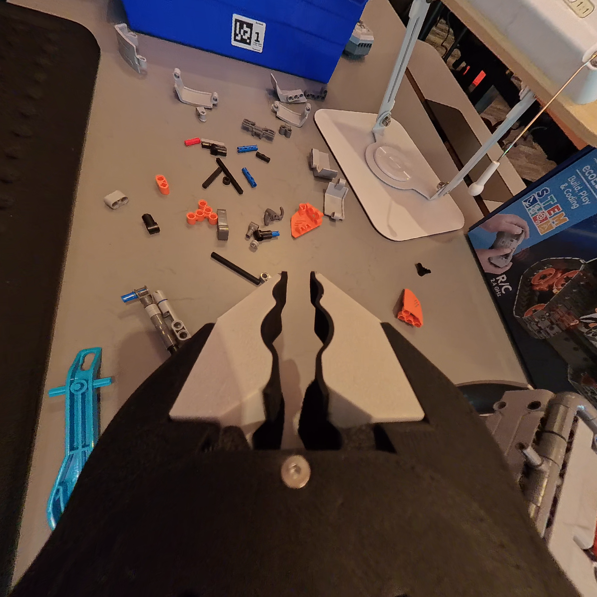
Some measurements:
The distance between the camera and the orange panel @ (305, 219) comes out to 0.263 m.
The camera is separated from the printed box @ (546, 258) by 0.262 m.
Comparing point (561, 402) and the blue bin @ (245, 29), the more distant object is the blue bin @ (245, 29).
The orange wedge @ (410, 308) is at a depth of 0.243 m.
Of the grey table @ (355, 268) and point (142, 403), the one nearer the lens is point (142, 403).
